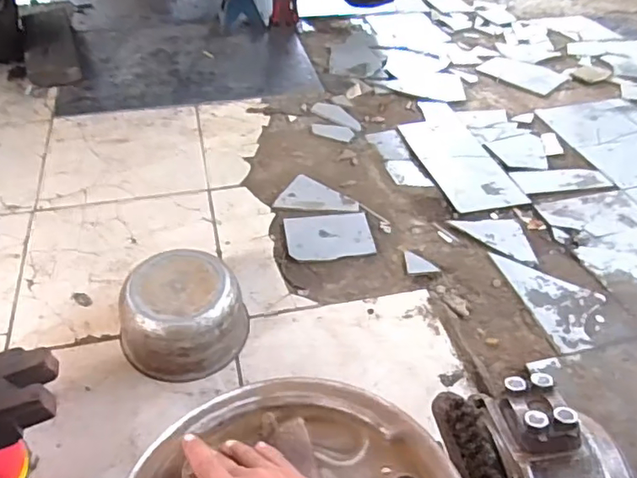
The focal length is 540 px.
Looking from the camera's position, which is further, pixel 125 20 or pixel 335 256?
pixel 125 20

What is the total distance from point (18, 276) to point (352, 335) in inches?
26.78

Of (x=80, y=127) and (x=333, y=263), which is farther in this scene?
(x=80, y=127)

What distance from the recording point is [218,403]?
1.730 feet

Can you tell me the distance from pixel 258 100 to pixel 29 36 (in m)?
0.757

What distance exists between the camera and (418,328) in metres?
1.041

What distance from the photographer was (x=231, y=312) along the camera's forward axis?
92.7cm

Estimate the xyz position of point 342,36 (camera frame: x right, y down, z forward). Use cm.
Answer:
(8.3, -72.0, 194.6)

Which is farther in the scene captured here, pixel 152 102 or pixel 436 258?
pixel 152 102

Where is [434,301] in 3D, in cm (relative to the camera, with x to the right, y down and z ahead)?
(23.0, 12.5, 109.0)

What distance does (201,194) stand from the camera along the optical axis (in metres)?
1.287

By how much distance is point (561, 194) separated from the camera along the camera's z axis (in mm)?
1352

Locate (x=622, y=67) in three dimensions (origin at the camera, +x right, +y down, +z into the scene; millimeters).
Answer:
(991, -558, 1820)

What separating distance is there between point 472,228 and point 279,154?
0.518 metres

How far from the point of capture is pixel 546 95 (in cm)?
169.4

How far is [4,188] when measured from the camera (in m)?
1.248

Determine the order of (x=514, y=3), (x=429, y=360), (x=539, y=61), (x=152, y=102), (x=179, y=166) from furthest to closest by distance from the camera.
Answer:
(x=514, y=3) > (x=539, y=61) > (x=152, y=102) > (x=179, y=166) > (x=429, y=360)

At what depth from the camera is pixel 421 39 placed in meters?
1.947

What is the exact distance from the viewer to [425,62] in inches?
71.39

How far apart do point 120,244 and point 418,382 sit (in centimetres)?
67.3

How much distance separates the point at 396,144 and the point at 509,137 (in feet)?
1.019

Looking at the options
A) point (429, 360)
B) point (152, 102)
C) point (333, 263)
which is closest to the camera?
point (429, 360)

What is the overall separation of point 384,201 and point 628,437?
67.7 centimetres
